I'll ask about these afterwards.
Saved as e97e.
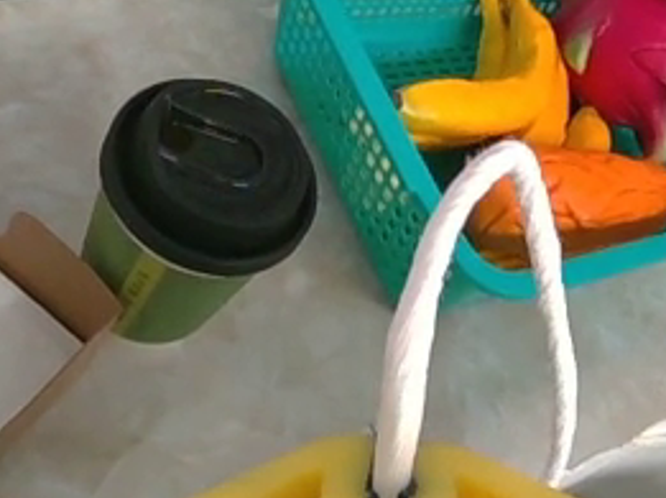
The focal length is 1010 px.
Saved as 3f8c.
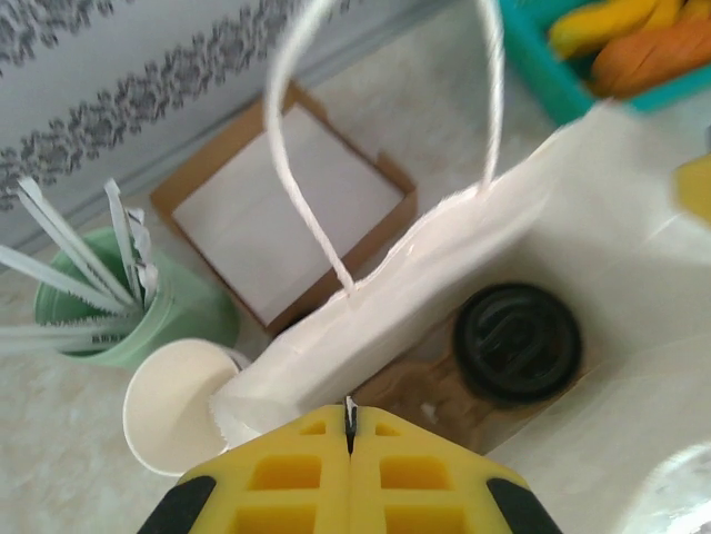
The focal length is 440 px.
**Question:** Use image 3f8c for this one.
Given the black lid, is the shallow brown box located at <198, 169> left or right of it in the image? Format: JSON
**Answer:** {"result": "left"}

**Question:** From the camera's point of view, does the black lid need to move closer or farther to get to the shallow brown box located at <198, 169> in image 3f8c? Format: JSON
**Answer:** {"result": "farther"}

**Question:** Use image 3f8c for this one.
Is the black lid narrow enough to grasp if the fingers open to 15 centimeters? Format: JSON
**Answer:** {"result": true}

